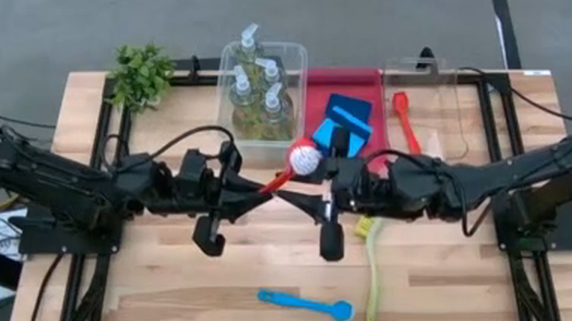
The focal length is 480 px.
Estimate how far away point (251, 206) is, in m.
0.73
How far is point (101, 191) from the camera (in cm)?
75.2
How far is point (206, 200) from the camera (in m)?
0.72
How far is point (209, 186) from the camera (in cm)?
73.3
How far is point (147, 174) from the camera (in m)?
0.69
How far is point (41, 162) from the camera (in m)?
0.71
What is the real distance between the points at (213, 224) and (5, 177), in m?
0.35
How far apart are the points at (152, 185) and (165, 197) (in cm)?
5.0
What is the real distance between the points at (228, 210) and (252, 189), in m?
0.05
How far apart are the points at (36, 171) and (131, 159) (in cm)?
14.2
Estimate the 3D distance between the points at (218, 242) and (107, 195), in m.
0.19
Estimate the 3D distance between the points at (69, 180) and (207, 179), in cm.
20.9
